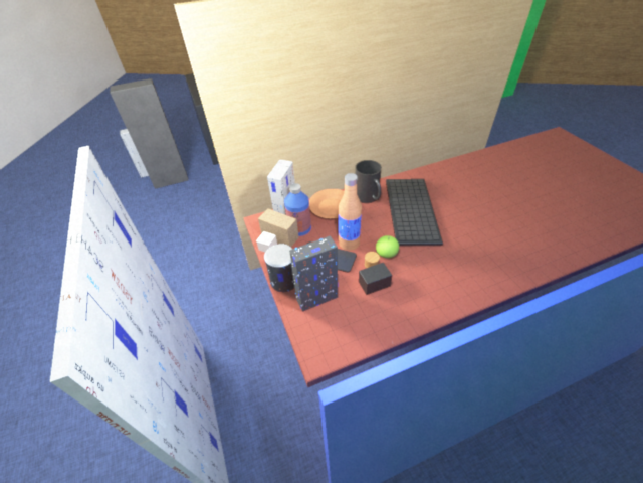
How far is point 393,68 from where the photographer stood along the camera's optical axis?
4.472 ft

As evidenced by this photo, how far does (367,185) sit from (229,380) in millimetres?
929

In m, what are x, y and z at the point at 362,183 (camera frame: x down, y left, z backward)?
(-0.178, -0.125, -1.108)

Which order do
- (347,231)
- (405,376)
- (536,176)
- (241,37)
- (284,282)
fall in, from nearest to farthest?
(405,376) → (284,282) → (347,231) → (241,37) → (536,176)

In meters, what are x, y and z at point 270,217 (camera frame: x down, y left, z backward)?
(-0.067, 0.143, -1.016)

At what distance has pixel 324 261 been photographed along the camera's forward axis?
0.788 m

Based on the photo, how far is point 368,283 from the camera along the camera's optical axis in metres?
0.879

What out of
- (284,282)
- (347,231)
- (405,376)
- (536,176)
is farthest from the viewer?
(536,176)

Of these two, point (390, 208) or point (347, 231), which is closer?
point (347, 231)

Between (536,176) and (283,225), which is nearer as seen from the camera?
(283,225)

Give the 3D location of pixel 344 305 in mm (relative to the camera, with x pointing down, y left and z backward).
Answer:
(159, -56, -895)

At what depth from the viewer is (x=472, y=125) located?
5.651ft

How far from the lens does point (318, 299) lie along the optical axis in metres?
0.879

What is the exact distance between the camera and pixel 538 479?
3.786 ft

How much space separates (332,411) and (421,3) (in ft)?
4.337

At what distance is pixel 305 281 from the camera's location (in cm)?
80.9

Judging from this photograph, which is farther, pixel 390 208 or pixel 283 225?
pixel 390 208

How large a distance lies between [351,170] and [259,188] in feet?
1.382

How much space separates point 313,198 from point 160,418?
72.4 cm

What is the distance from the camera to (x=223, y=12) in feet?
3.401

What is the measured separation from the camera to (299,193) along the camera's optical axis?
987 mm

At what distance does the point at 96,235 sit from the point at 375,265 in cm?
61.8

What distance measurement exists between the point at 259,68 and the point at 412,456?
128.9cm
